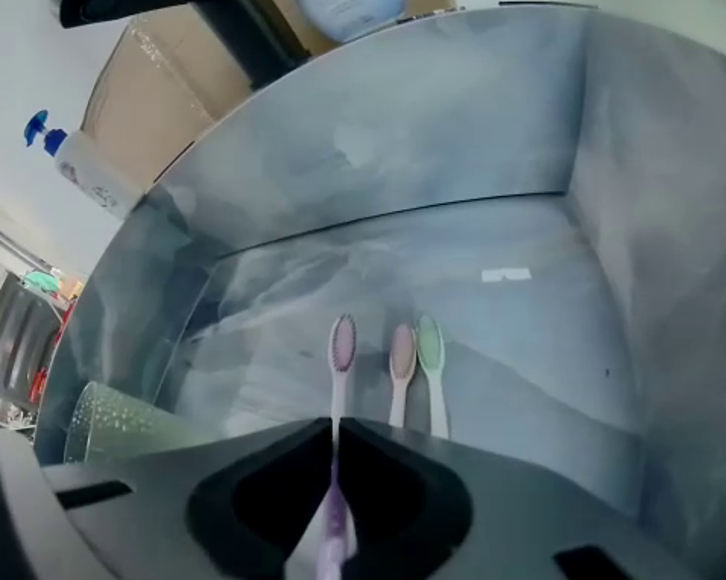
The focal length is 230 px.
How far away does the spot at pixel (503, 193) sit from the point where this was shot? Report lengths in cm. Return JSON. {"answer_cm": 15.6}
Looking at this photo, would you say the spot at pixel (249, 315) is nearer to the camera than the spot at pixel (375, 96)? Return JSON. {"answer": false}
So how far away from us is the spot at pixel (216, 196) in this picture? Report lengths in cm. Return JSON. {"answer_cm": 19.1}
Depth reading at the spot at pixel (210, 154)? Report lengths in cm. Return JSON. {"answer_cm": 15.0}
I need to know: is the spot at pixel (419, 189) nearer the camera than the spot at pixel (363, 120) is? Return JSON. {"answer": false}
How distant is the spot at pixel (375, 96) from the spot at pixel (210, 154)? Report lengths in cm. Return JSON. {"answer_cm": 13.7}
